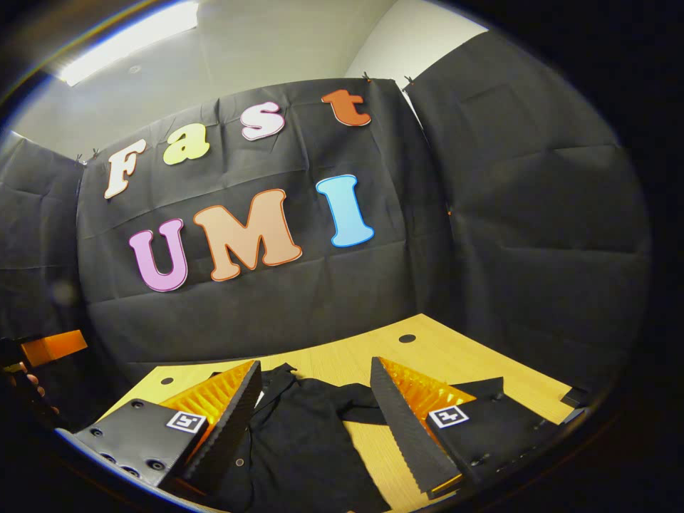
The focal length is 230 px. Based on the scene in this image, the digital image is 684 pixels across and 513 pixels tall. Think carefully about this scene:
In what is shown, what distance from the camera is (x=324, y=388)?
480 mm

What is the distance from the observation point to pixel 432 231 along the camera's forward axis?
1.006 m

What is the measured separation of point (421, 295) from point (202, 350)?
967 millimetres

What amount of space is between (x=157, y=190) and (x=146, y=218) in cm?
15.3

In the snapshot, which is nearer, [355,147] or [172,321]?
[172,321]

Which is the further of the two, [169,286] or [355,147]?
[355,147]

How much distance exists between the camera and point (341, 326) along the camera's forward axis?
897 millimetres

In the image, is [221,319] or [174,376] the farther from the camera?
[221,319]

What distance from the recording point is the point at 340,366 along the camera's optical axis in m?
0.605

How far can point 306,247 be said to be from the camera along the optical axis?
0.901m

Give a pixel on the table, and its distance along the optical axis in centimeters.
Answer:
[426,356], 56.3 centimeters

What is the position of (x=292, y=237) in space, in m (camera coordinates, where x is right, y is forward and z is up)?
(-0.188, 0.894, 0.086)

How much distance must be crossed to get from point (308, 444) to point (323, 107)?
1.407 meters

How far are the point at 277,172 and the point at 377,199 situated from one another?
0.431 m

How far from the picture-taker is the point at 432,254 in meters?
0.998

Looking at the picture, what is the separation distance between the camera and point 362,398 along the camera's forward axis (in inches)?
16.56

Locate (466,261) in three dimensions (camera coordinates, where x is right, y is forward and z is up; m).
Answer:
(0.605, 1.030, -0.009)

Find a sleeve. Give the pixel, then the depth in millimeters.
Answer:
(355, 411), 383 millimeters

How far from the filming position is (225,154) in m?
0.852
